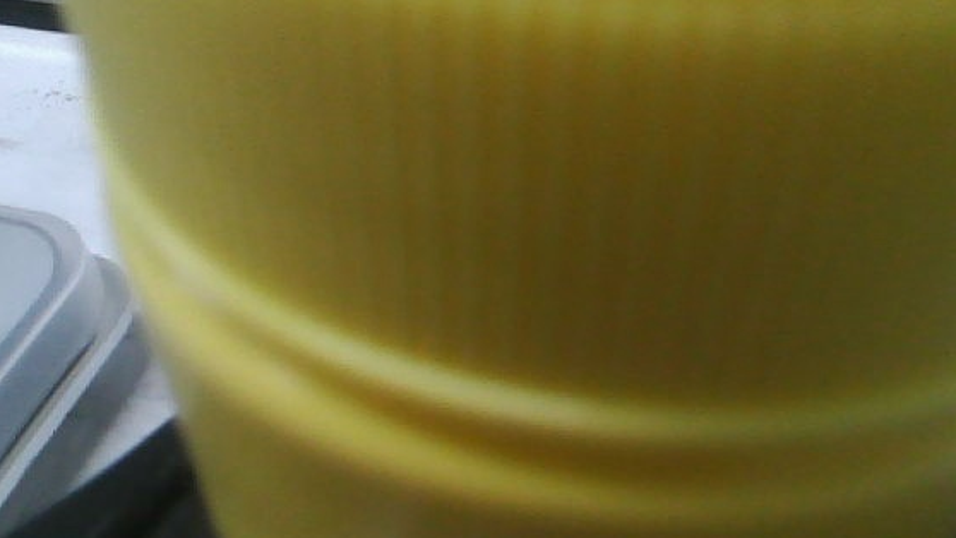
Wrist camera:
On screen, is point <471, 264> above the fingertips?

Yes.

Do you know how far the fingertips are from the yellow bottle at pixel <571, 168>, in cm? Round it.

6 cm.

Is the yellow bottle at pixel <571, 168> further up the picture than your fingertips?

Yes.

